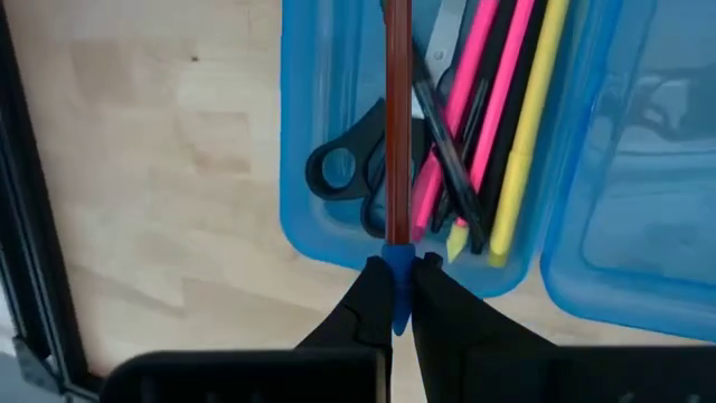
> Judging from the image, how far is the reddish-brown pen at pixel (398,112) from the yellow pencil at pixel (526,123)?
0.112 m
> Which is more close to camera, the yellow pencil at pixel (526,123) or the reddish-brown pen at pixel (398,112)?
the reddish-brown pen
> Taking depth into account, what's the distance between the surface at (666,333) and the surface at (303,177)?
0.215 m
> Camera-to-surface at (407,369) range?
0.271 m
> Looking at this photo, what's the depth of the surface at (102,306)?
0.392 m
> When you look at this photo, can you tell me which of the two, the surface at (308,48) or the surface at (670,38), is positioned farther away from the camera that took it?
the surface at (308,48)
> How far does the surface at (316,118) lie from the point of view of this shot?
0.223 m
